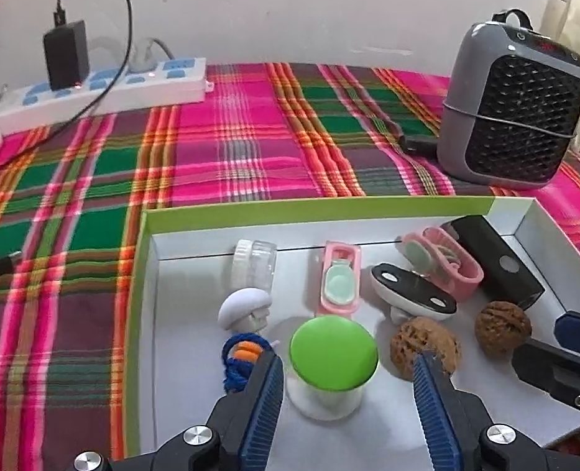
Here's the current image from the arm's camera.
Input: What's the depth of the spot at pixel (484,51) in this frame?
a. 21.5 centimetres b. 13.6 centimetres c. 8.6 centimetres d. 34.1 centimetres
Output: a.
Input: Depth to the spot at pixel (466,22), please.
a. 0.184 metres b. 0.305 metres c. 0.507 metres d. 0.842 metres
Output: c.
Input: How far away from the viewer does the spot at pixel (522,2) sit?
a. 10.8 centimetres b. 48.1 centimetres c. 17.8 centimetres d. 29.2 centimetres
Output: b.
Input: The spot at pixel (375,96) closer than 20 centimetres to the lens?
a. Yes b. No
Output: b.
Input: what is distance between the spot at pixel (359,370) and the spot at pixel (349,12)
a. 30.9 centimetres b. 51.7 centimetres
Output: b.
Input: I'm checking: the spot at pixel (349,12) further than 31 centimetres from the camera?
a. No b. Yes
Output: b.
